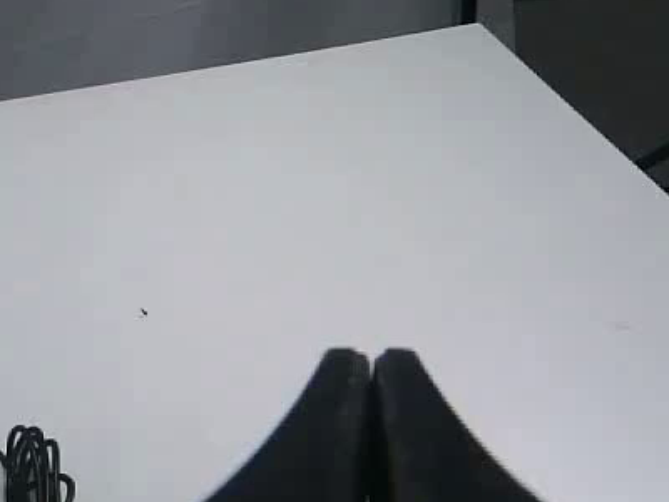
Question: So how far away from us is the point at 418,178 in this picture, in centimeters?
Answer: 47 centimeters

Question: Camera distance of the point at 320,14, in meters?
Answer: 1.02 meters

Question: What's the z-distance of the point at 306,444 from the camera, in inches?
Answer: 3 inches

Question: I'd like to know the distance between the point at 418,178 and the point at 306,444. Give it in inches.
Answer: 15 inches

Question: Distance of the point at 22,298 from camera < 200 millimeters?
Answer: No

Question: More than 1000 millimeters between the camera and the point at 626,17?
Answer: Yes

